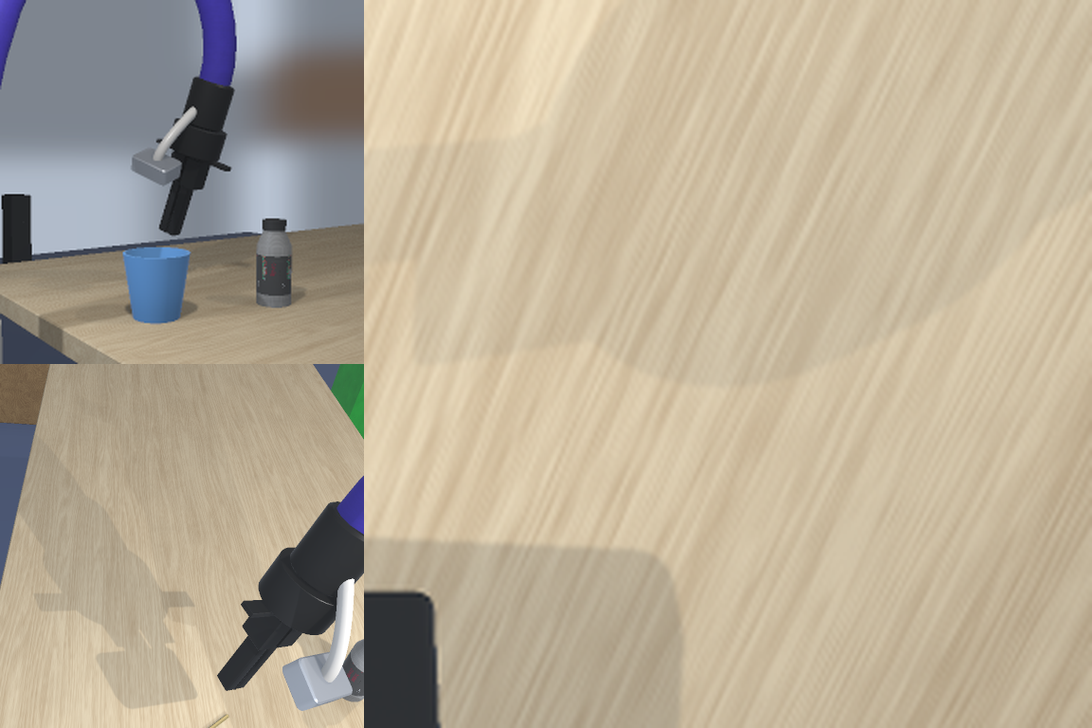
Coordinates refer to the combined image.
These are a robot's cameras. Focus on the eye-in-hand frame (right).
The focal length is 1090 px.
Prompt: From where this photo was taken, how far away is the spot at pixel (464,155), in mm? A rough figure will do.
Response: 172 mm

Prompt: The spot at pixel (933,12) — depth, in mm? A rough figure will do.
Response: 219 mm

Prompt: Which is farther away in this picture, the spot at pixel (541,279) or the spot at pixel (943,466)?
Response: the spot at pixel (943,466)

